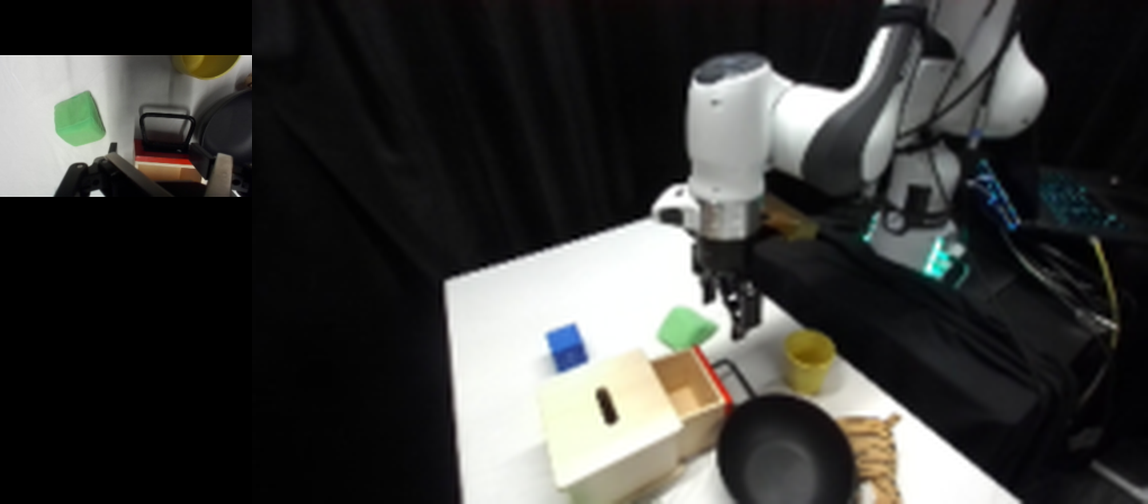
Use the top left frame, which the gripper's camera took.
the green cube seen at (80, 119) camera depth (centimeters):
25
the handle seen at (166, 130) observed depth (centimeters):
29
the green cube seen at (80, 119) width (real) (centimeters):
9
